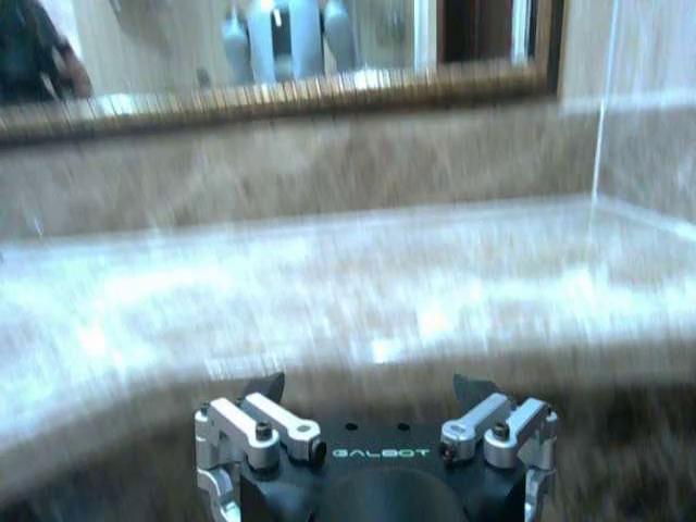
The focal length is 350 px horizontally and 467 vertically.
> Given 180 mm, is pixel (535, 338) nearer the camera than that? (yes/no)
no
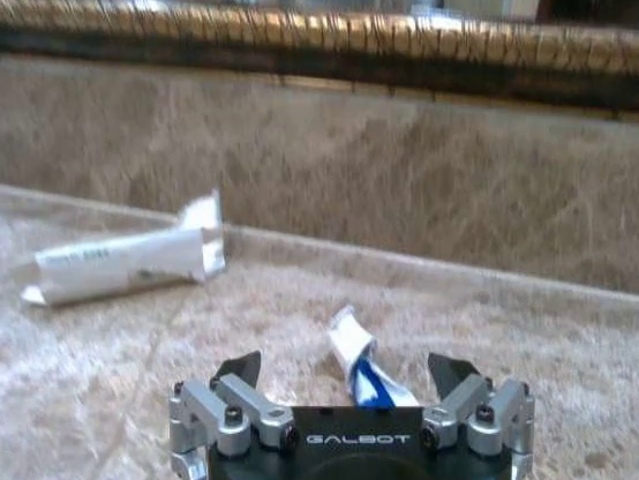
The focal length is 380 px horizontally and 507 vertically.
> Given 200 mm, is pixel (120, 190) nearer the camera than that? (yes/no)
no
